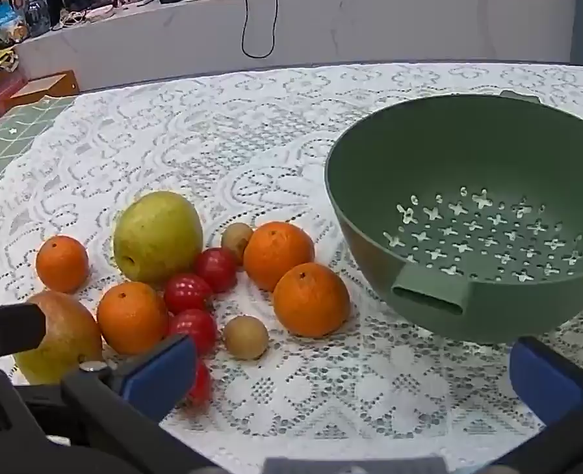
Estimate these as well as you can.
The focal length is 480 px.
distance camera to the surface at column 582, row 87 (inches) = 19.9
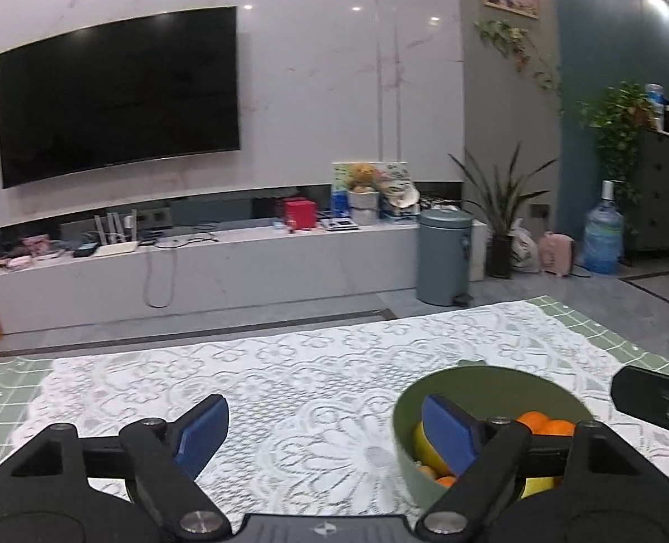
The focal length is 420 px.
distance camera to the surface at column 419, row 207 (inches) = 81.3
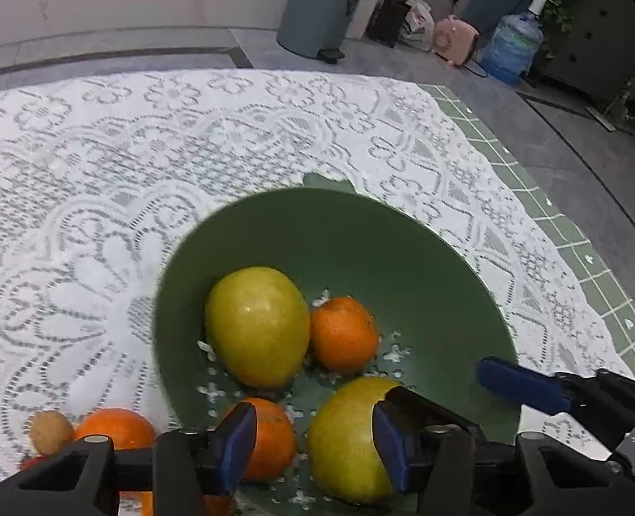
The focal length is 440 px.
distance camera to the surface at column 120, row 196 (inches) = 12.3
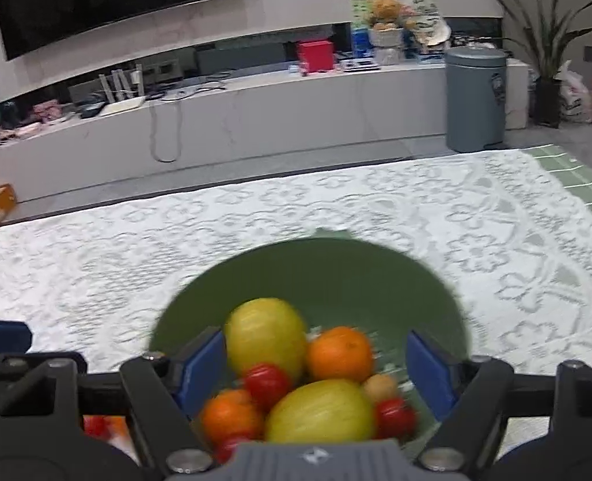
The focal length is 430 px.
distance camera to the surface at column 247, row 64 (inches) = 73.4
